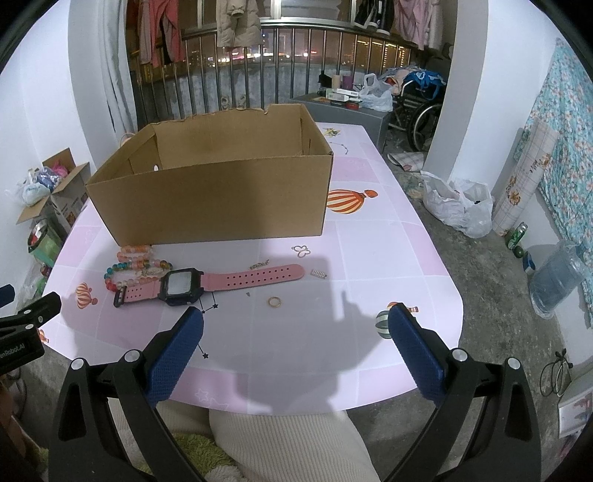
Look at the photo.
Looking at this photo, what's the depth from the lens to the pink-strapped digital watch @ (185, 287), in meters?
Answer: Approximately 0.214 m.
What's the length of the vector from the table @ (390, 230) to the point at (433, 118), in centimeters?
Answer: roughly 166.0 cm
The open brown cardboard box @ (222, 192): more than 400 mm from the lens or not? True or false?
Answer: False
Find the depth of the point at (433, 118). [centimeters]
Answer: Around 129.6 cm.
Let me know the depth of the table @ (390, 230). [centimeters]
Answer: That's 29.8 cm.
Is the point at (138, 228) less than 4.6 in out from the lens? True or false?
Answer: False
